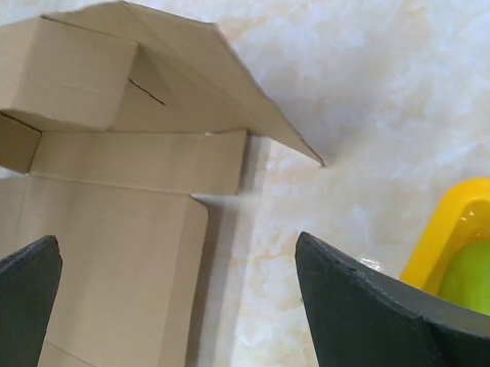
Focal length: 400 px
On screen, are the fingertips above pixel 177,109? no
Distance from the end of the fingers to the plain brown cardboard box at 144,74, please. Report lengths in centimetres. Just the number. 16
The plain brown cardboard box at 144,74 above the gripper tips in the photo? yes
